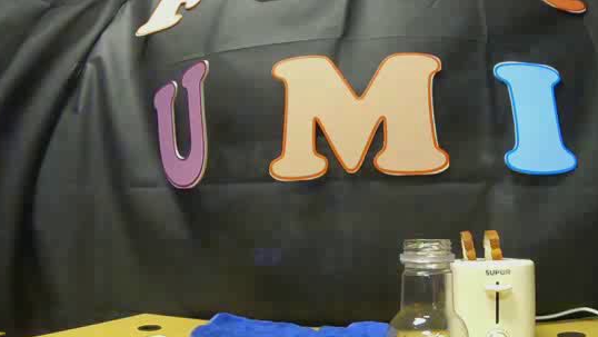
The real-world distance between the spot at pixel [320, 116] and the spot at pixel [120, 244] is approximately 26.3 inches.
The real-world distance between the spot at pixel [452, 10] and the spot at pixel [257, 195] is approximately 28.4 inches.
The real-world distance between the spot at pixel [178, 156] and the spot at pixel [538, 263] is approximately 35.1 inches.
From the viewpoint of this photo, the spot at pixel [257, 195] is 31.7 inches away.
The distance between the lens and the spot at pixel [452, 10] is 31.5 inches.
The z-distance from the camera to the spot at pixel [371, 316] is 26.9 inches.
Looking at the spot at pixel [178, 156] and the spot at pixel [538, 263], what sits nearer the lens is the spot at pixel [538, 263].
